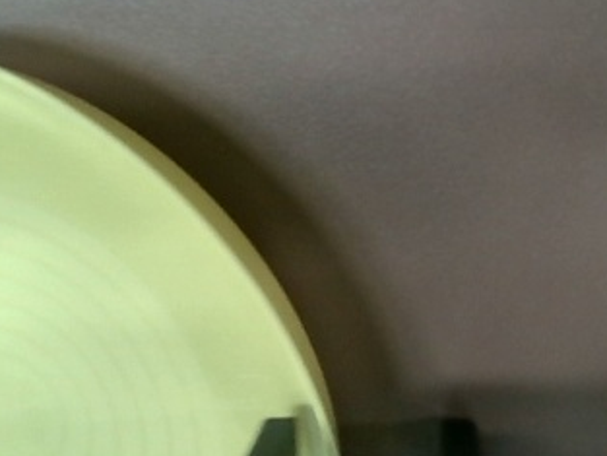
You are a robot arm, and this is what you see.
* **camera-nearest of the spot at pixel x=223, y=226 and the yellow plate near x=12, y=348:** The spot at pixel x=223, y=226
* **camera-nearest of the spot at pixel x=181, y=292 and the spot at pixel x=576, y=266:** The spot at pixel x=576, y=266
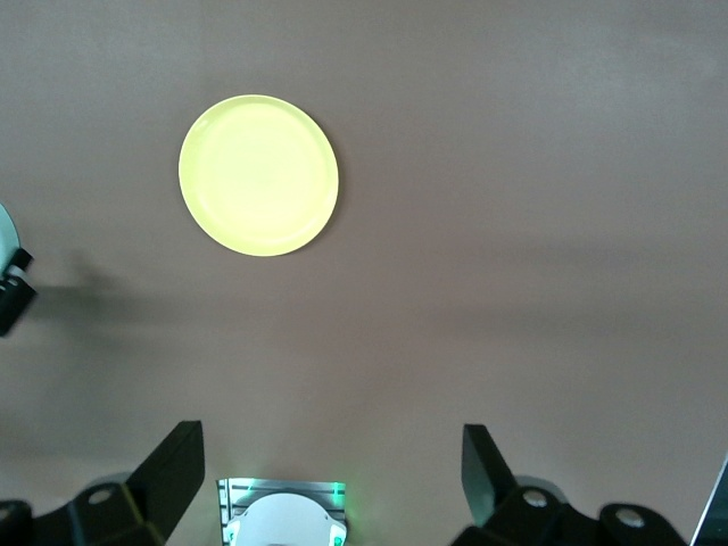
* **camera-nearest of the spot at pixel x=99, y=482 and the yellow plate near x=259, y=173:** The yellow plate near x=259, y=173
